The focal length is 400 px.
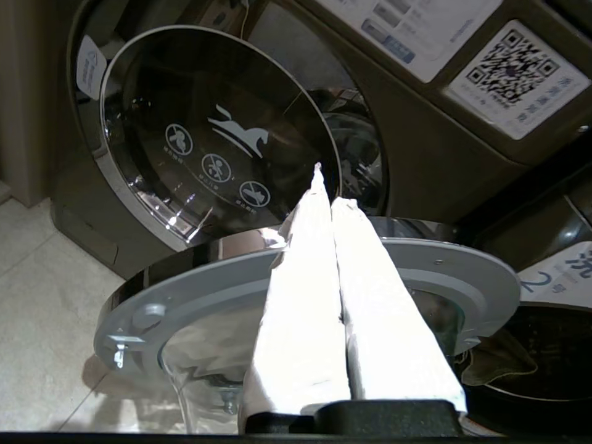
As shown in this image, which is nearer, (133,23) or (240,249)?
(240,249)

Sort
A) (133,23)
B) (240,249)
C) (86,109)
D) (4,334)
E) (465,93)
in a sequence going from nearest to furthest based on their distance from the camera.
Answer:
1. (240,249)
2. (465,93)
3. (133,23)
4. (86,109)
5. (4,334)

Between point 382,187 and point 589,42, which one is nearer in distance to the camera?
point 589,42

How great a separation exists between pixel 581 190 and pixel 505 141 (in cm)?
10.8

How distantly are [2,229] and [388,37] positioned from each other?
103.7cm

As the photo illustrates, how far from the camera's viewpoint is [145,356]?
0.420 m

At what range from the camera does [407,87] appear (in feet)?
1.480

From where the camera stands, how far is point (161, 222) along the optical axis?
79.0 centimetres

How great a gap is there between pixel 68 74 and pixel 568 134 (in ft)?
2.187

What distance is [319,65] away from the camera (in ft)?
1.542

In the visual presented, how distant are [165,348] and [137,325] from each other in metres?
0.060

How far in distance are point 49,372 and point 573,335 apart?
1.038 metres

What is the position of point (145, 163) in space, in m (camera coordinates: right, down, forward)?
(-0.266, -0.103, 0.707)

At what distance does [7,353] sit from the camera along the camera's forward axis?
86.3 centimetres

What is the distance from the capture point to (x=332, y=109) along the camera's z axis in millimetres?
508

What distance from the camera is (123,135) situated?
2.210 ft

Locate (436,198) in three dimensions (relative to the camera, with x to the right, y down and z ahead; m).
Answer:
(0.191, -0.032, 0.550)

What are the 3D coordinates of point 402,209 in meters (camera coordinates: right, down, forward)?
(0.152, -0.018, 0.579)

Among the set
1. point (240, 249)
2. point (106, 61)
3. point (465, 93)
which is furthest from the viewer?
point (106, 61)

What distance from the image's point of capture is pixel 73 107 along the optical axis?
64.3 centimetres

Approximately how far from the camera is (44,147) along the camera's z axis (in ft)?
2.632

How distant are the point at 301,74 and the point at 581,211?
0.373 meters

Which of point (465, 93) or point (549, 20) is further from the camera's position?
point (465, 93)
